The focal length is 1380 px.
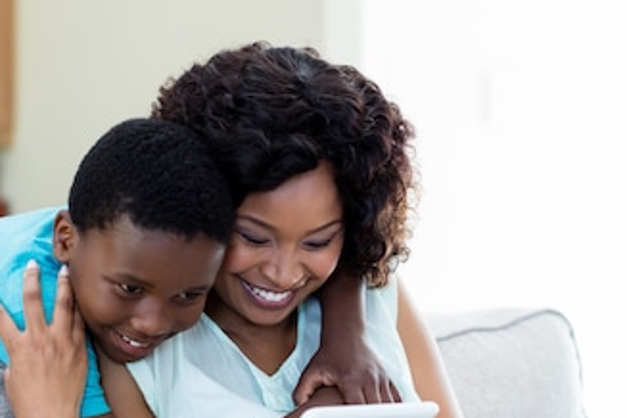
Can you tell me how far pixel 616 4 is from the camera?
11.1 feet

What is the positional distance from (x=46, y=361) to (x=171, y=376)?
0.19 metres

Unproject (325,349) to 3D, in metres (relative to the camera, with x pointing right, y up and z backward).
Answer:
(0.01, -0.15, -1.43)

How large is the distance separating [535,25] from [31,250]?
7.07 ft

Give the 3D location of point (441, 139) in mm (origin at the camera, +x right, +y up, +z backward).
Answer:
(289, 157, -3130)

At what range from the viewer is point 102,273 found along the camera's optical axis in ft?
4.09

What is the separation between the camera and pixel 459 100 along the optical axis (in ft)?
10.4

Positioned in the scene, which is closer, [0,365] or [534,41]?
[0,365]

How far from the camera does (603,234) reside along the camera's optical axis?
3367 mm

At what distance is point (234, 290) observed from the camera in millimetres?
1388

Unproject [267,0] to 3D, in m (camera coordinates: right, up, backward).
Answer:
(-0.11, 0.48, -3.18)

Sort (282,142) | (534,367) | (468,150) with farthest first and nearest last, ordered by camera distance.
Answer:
(468,150) > (534,367) > (282,142)

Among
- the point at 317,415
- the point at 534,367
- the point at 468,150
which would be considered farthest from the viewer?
the point at 468,150

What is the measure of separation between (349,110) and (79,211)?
0.97ft

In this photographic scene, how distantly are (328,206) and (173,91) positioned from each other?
0.65 ft

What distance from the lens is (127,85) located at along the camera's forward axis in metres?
3.62

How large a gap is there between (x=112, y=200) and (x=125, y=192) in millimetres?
18

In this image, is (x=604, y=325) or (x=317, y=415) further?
(x=604, y=325)

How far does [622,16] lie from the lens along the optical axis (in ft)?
11.1

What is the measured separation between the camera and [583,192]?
3334mm

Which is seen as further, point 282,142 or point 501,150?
point 501,150

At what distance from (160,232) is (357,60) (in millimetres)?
1819

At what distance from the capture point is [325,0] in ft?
9.93
